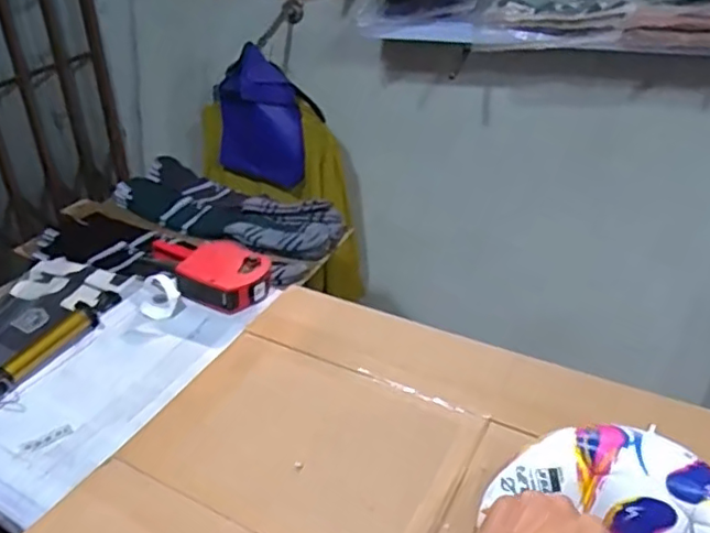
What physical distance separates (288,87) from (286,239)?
0.506m

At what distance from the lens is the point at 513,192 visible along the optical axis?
6.251ft

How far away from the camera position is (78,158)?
230.4 centimetres

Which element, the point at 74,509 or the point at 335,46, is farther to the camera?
the point at 335,46

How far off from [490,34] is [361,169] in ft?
2.221

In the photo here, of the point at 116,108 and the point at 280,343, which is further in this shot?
the point at 116,108

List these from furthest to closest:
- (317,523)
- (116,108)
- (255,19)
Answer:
(116,108) → (255,19) → (317,523)

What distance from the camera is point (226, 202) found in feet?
4.851

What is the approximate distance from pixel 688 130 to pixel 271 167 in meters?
1.063

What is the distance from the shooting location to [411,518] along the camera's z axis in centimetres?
67.0

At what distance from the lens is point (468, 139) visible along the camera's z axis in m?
1.843

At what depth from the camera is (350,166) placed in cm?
203.3

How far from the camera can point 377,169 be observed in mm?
1994

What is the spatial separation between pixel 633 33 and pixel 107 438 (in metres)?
1.201

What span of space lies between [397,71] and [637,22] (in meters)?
0.670

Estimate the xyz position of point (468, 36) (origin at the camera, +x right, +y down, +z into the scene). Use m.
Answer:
(0.248, -0.505, 1.451)

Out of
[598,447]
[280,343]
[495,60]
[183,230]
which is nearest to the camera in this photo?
[598,447]

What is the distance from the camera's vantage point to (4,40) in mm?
2042

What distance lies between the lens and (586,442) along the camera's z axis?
51.7 centimetres

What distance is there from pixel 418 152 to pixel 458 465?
130.2 cm

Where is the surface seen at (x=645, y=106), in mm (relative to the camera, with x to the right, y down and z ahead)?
(730, -403, 1685)

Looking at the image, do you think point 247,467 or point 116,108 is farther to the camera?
point 116,108

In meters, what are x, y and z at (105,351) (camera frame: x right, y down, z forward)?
(-0.353, 0.121, 0.901)
